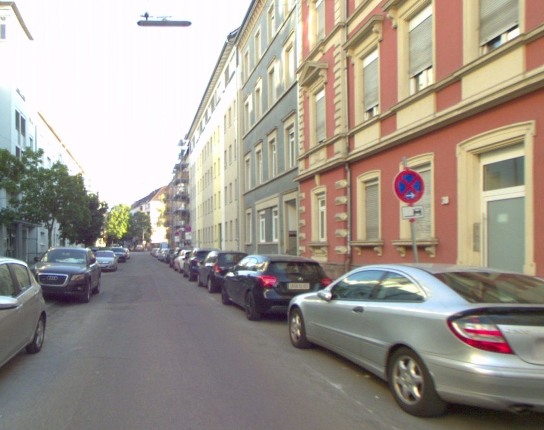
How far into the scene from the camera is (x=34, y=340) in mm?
5672

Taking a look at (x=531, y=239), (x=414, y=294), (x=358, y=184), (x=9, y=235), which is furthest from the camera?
(x=9, y=235)

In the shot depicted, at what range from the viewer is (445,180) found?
10998 mm

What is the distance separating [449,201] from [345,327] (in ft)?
20.5

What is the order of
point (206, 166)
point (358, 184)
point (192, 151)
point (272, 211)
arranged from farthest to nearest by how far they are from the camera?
point (192, 151) > point (206, 166) > point (272, 211) > point (358, 184)

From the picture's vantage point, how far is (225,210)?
34055 mm

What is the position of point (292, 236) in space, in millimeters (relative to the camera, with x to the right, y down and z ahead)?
(707, 1046, 21042)

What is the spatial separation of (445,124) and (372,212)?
4.04m

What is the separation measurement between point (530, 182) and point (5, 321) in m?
8.74

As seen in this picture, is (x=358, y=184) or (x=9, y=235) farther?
(x=9, y=235)

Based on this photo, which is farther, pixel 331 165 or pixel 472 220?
pixel 331 165

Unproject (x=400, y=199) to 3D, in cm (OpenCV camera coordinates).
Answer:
(196, -22, 805)

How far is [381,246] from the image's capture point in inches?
519

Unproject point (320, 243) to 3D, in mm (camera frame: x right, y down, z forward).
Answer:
(1581, 1124, 17286)

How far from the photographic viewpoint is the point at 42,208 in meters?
24.6

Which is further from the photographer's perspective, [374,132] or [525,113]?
[374,132]

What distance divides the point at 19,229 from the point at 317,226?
23776 millimetres

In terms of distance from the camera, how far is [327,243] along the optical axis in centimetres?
1621

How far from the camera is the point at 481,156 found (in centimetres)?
1014

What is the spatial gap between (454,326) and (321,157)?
42.5 ft

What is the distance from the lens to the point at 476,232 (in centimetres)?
1034

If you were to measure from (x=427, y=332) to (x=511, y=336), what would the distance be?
624mm

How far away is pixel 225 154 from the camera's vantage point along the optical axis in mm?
34294
